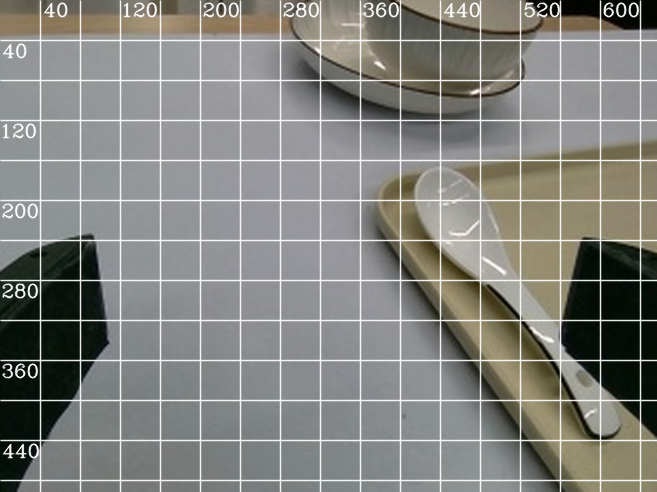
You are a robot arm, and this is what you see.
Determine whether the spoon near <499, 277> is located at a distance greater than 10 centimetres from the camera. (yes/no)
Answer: yes
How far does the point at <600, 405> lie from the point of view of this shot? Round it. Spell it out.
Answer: eighteen centimetres
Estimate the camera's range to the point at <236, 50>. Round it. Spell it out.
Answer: thirty-seven centimetres
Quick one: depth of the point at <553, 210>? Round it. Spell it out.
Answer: twenty-eight centimetres
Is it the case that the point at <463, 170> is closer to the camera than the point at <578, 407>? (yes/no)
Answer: no
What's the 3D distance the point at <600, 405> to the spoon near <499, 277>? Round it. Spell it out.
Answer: six centimetres
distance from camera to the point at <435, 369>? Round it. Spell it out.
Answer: nineteen centimetres
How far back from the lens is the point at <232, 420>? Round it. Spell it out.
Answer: sixteen centimetres
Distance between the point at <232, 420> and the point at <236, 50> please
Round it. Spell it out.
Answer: thirty-one centimetres
